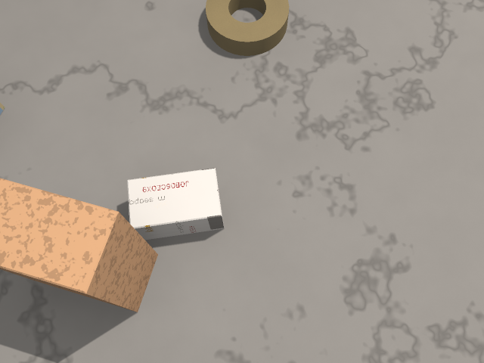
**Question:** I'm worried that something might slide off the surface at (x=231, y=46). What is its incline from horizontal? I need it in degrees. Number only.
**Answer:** 90

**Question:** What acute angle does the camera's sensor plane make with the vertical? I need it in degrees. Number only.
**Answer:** 70

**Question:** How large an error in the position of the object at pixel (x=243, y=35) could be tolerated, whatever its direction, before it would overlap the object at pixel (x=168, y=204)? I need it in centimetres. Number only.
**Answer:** 11.9

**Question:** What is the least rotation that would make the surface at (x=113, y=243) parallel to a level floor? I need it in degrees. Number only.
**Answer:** 90

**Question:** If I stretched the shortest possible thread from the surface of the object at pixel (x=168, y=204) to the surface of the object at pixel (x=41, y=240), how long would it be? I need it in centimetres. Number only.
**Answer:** 0.6

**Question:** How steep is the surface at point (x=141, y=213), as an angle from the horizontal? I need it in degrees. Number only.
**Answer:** 0

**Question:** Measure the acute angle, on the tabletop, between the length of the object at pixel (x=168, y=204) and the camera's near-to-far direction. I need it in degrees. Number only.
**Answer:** 84

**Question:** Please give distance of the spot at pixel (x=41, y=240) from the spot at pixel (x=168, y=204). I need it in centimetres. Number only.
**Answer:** 9.9

